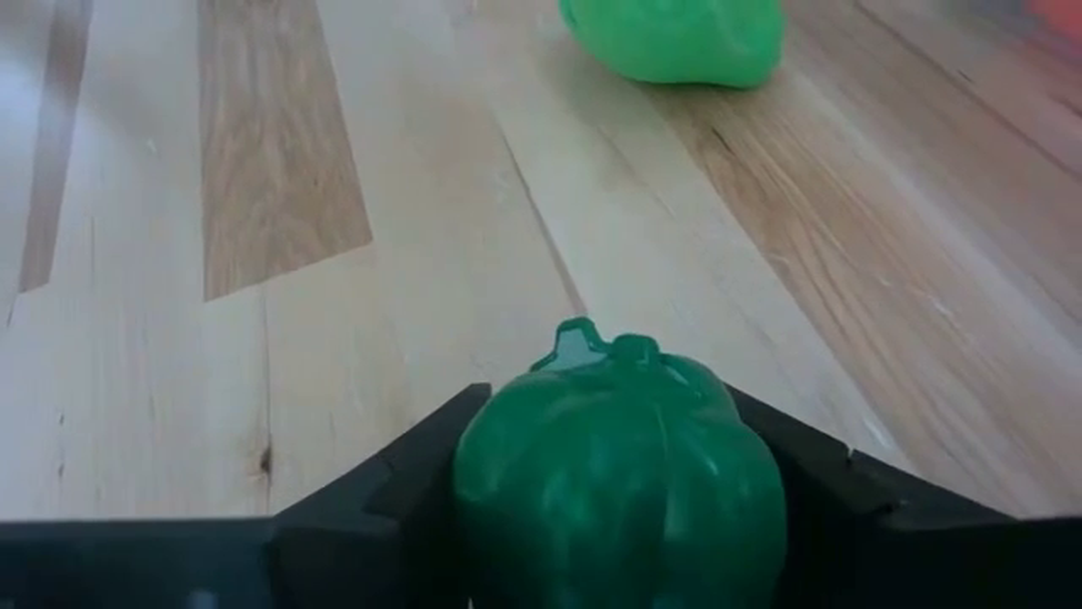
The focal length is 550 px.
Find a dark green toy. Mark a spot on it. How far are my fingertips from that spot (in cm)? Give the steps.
Where the fingertips would meet: pixel (596, 401), depth ≈ 10.9 cm
Dark green toy: pixel (621, 498), depth ≈ 6.1 cm
Ahead = object depth − fingertip depth = 6.1 − 10.9 = -4.8 cm
Right of the fingertips ≈ -0.2 cm
Down from the fingertips ≈ 0.3 cm
Distance = √(ahead² + right² + down²) = √((-4.8)² + (-0.2)² + 0.3²) = 4.8 cm
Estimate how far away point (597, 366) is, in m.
0.076
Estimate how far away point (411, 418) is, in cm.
12.0
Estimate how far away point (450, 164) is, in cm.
15.7
